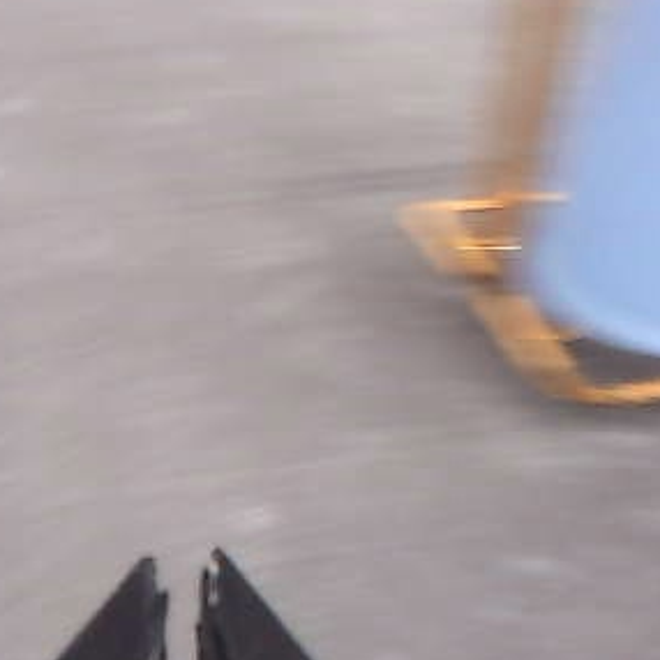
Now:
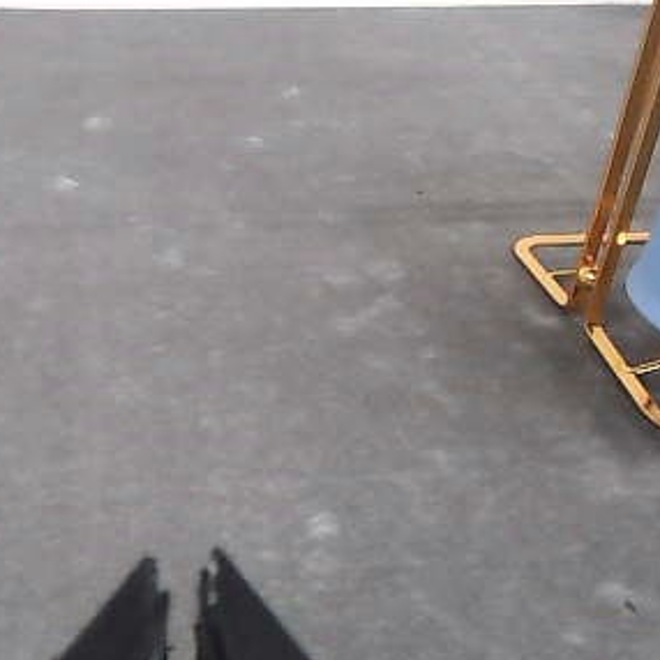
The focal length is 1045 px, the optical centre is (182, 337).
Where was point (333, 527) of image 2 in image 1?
[271, 517]
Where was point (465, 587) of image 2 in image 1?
[395, 566]
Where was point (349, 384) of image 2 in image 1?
[279, 371]
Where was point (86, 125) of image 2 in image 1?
out of view
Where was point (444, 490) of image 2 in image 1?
[372, 471]
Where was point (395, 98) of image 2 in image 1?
[310, 69]
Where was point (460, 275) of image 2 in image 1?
[379, 253]
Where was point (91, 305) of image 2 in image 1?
[24, 304]
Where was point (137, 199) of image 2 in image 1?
[62, 189]
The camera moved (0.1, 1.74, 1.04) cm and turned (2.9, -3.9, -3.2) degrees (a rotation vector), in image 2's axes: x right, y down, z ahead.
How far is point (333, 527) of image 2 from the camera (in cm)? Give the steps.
Match in image 1: (271, 517)
Lens distortion: small
With the camera's turn undone = (271, 517) rotated by (-2.9, 3.9, 3.2) degrees = (333, 580)
Shift in y = 580 - 527 = 53 px
Pixels from centre = 580 - 337 = 243 px
Depth = (focal length * move down - pixels from centre * move ahead) / shift = (1045 * 1.74 - 243 * 1.04) / 53 = (1818.3 - 252.72) / 53 = 1565.58 / 53 = 29.5 cm
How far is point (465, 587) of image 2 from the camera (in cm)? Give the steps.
Match in image 1: (395, 566)
Lens distortion: small
With the camera's turn undone = (395, 566) rotated by (-2.9, 3.9, 3.2) degrees = (458, 640)
Shift in y = 640 - 587 = 53 px
Pixels from centre = 640 - 337 = 303 px
Depth = (focal length * move down - pixels from centre * move ahead) / shift = (1045 * 1.74 - 303 * 1.04) / 53 = (1818.3 - 315.12) / 53 = 1503.18 / 53 = 28.4 cm
